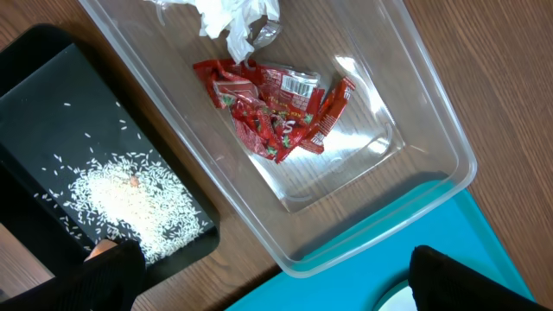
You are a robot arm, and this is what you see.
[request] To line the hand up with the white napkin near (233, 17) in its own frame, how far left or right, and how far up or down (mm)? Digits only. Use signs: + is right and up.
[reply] (-36, 73)
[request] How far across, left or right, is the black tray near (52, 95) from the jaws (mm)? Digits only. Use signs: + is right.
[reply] -239
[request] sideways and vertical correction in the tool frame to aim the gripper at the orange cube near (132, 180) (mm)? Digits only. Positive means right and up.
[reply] (-165, -94)
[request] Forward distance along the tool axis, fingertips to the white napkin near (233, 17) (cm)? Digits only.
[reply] 19.2
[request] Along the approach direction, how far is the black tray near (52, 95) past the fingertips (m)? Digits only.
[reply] 0.223
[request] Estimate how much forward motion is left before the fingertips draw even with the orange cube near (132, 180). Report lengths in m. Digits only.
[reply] 0.203
